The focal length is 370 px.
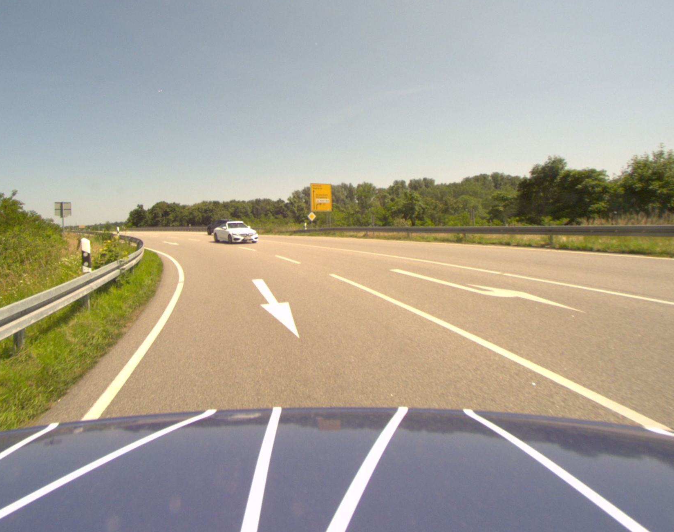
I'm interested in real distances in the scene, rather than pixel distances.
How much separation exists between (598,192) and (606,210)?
295 cm

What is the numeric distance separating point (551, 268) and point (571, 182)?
2447 cm

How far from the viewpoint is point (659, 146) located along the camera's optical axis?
2935 cm

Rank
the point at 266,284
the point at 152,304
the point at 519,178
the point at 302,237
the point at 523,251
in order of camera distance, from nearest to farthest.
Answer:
the point at 152,304
the point at 266,284
the point at 523,251
the point at 302,237
the point at 519,178

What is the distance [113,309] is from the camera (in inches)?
243

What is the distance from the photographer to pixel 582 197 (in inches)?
1195

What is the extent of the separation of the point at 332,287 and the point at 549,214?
112ft

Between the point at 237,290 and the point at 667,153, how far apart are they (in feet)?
110

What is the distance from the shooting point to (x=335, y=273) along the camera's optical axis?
10.7 meters

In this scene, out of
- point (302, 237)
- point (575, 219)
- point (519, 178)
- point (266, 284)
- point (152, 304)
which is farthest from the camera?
point (519, 178)

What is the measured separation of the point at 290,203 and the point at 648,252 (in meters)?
46.3

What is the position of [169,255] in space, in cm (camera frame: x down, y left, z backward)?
(-47, 827, -1715)

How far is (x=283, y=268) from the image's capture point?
11.9 m

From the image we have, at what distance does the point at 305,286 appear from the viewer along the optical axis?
8.91 m

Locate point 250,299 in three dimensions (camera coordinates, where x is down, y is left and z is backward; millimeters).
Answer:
(689, 1841, -7595)

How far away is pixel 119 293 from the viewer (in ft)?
24.0

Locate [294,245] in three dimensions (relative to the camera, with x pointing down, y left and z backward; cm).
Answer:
(-116, 258, -2114)

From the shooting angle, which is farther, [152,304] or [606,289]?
[606,289]

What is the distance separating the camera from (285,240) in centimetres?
2579

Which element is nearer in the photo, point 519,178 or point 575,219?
point 575,219

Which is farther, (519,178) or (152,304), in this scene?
(519,178)

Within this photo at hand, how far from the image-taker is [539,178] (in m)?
34.4

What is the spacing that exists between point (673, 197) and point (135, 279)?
32.6 metres
